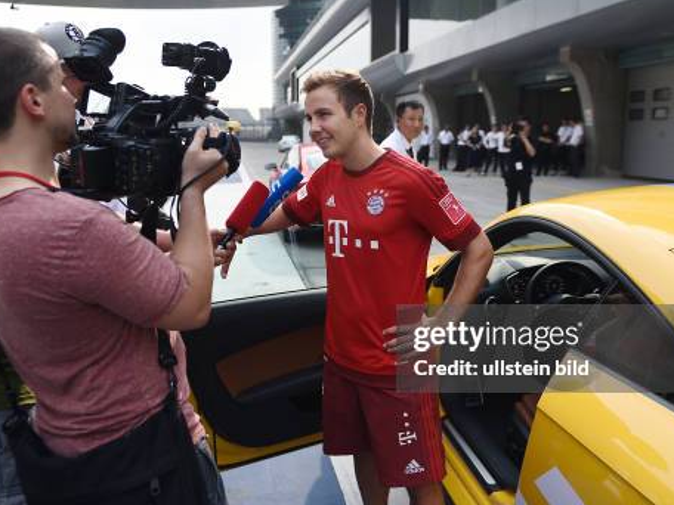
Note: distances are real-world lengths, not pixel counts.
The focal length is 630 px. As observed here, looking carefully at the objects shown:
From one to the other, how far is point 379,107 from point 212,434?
46.0 m

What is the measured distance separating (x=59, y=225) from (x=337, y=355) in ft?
4.01

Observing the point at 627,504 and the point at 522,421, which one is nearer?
the point at 627,504

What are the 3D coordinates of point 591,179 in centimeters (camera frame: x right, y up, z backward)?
(743, 214, -1857)

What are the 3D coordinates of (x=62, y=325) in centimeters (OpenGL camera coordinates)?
(-53, -14, -119)

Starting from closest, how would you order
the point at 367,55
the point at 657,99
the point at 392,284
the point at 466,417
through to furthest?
1. the point at 392,284
2. the point at 466,417
3. the point at 657,99
4. the point at 367,55

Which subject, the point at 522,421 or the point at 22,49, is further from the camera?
the point at 522,421

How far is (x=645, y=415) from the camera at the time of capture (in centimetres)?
154

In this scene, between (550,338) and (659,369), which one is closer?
(659,369)

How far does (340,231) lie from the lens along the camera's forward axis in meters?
2.11

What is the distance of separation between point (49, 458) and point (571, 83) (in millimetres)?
22779

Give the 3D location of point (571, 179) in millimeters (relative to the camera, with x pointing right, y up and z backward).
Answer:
(6862, 2149, -18642)

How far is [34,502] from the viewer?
4.30 ft

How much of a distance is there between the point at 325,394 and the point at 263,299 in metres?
0.48

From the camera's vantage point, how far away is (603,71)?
18.7 meters

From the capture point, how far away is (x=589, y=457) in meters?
1.54

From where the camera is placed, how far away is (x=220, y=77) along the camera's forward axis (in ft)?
5.09

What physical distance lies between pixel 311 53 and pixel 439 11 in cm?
4518

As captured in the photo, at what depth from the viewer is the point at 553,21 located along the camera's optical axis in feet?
51.3

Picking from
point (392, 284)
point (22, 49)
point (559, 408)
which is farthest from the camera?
point (392, 284)

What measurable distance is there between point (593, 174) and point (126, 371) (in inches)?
769

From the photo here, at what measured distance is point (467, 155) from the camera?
23543 mm

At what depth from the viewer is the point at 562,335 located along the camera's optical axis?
2.65 meters
